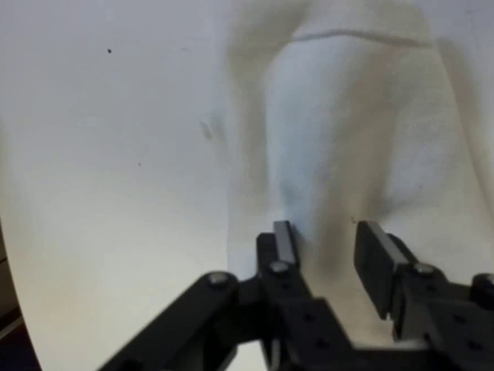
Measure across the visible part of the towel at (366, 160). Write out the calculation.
True size ≈ 11.3 cm
Edge pixels: (227, 185), (466, 143)
Size in the image = √((466 - 227)² + (185 - 143)²) = 243 px
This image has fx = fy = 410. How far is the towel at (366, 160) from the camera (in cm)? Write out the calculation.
Distance from the camera = focal length × true size / size in the image = 410 × 11.3 / 243 = 19.1 cm
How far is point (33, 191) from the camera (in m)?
0.255
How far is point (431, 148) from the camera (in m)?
0.177
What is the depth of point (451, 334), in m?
0.094
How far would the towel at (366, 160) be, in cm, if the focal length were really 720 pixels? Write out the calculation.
Distance from the camera = focal length × true size / size in the image = 720 × 11.3 / 243 = 33.5 cm
